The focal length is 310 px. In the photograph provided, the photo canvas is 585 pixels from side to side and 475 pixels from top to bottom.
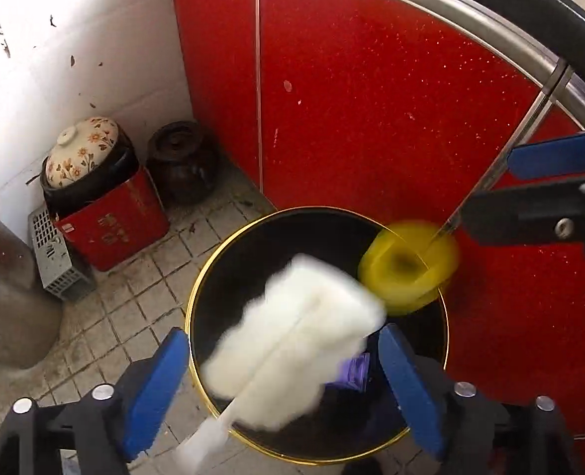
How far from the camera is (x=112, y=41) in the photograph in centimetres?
55.2

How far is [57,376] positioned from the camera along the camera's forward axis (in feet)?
2.089

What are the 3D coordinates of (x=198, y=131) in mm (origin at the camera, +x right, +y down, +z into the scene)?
(-279, -322, 847)

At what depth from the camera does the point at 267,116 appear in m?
0.560

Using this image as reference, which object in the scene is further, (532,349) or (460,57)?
(532,349)

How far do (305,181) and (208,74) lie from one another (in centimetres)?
38.3

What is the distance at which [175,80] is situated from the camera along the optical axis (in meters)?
0.776

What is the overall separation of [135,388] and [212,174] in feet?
2.890

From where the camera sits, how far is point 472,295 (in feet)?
1.170

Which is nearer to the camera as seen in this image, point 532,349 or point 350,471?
point 532,349

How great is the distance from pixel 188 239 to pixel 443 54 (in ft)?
2.707

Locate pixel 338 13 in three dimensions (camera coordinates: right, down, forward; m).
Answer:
(0.054, -0.252, 0.272)

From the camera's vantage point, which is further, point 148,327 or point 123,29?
point 148,327

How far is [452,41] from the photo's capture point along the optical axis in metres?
0.192

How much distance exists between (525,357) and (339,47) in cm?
46.7

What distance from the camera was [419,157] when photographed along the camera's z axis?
31.9 centimetres

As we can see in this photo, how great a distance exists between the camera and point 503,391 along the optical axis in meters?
0.370

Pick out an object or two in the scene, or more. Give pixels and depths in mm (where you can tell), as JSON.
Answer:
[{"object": "flowered clay pot", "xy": [91, 162], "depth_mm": 606}, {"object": "white sponge brush", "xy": [290, 351]}, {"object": "dark jar", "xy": [183, 162], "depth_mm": 803}]
